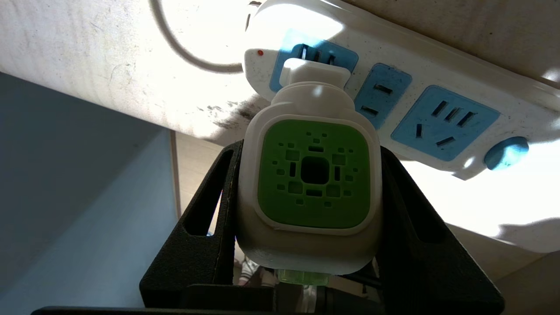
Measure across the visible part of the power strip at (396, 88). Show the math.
True size ≈ 17.3 cm
Endpoints: (248, 27), (532, 144)
Apparent size = sqrt((532 - 248)^2 + (144 - 27)^2) = 307 px
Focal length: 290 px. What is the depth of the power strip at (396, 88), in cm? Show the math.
Depth = focal length * true size / apparent size = 290 * 17.3 / 307 = 16.3 cm
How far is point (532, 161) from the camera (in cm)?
17.4
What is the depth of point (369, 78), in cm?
14.9
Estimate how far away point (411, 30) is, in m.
0.14
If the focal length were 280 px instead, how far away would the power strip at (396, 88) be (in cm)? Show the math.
Depth = focal length * true size / apparent size = 280 * 17.3 / 307 = 15.8 cm
